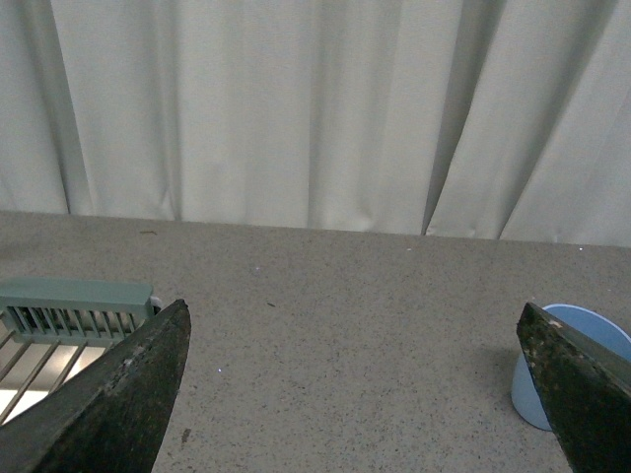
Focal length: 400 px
Tell me the distance between the camera and the spot at (356,233). Use a full sentence. The distance from the camera to the spot at (356,233) is 0.645 meters.
Tell me the distance between the camera and the spot at (428,70). Use a full sentence. The distance from the camera to the spot at (428,70) is 0.497 meters.
Tell me the distance between the camera and the spot at (557,282). Use a full sentence. The distance from the camera to the spot at (557,282) is 0.571 meters.
Tell me the distance between the camera and the spot at (145,133). Use a full sentence. The distance from the camera to the spot at (145,133) is 0.565 meters.
